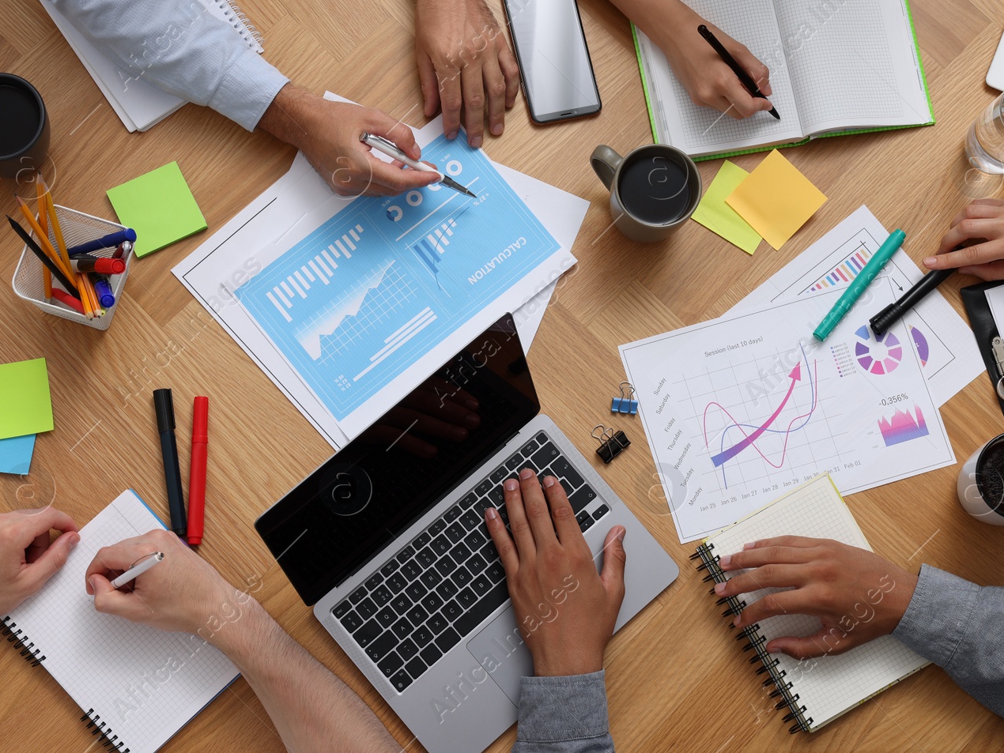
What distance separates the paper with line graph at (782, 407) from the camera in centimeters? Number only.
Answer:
83.5
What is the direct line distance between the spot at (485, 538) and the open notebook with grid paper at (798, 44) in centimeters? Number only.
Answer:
52.8
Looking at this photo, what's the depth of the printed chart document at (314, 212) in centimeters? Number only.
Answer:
84.0
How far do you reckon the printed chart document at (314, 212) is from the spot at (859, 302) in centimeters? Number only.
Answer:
49.1
